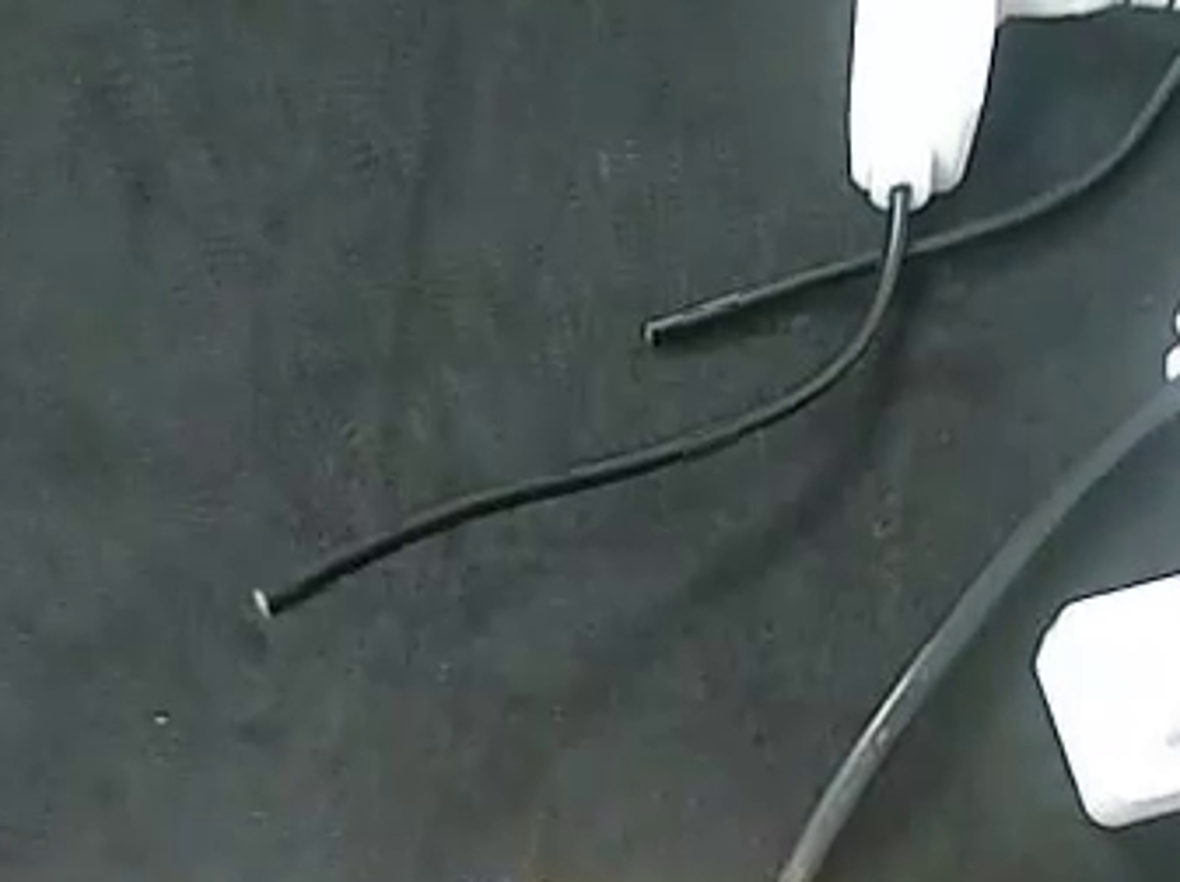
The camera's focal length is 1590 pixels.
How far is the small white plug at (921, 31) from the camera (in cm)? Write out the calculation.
Actual size ~ 2.1 cm
Edges: (857, 28), (993, 36)
Size in pixels = sqrt((993 - 857)**2 + (36 - 28)**2) = 136 px
Distance = focal length * actual size / size in pixels = 1590 * 2.1 / 136 = 24.6 cm
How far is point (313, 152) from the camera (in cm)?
28.1
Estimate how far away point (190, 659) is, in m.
0.251
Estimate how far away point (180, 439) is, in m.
0.264
